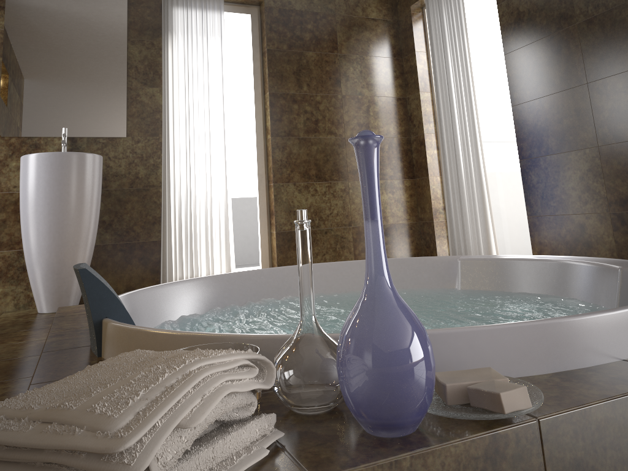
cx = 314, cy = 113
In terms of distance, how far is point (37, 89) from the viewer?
3.50m

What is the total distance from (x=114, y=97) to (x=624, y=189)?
3175mm

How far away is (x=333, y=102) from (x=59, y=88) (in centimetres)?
203

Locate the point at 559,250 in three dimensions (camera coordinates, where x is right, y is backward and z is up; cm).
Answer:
(145, -312, -81)

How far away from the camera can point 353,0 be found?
15.2 ft

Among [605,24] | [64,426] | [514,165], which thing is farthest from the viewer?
[514,165]

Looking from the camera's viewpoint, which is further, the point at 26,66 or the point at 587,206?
the point at 26,66

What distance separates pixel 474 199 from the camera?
375 cm

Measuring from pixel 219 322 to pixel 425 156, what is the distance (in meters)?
2.82

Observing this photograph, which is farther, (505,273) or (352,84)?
(352,84)

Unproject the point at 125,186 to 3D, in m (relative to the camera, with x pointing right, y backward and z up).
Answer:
(-1.28, -3.59, -0.50)

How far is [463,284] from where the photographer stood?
2323 millimetres

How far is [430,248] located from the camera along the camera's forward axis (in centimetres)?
428

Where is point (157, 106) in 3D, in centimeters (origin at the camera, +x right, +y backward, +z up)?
(-112, -379, 5)

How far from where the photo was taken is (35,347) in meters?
2.06

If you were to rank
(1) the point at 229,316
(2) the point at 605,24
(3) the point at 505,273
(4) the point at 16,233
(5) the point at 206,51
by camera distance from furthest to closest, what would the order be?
1. (5) the point at 206,51
2. (4) the point at 16,233
3. (2) the point at 605,24
4. (3) the point at 505,273
5. (1) the point at 229,316

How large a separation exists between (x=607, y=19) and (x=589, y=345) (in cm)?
239

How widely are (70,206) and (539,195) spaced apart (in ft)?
9.19

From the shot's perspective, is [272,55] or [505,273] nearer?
[505,273]

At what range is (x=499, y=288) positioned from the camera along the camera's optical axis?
2.22 metres

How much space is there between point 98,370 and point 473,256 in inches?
79.5

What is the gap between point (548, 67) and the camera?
3224 millimetres

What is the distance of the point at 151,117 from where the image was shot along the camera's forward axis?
148 inches
